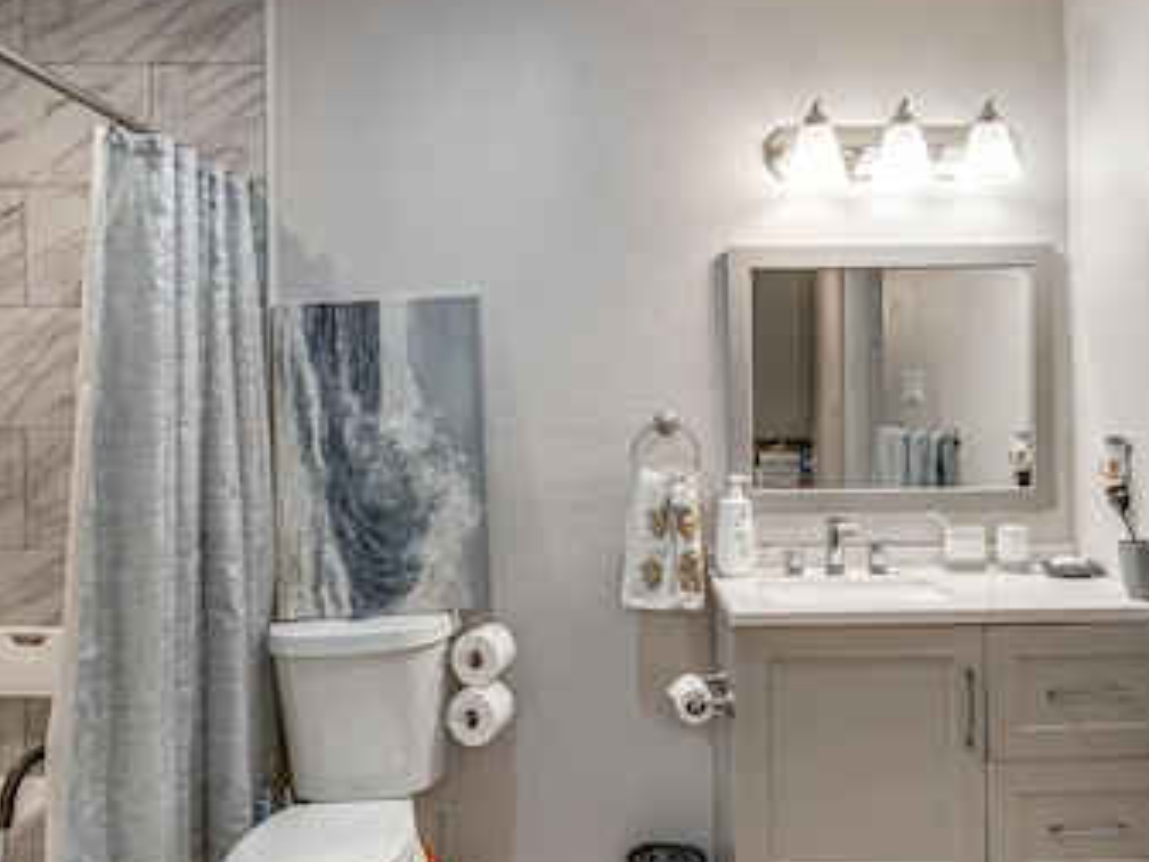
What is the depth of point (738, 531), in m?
2.314
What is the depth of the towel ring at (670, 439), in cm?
242.4
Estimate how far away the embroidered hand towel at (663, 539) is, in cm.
229.1
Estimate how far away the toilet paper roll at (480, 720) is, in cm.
222.7
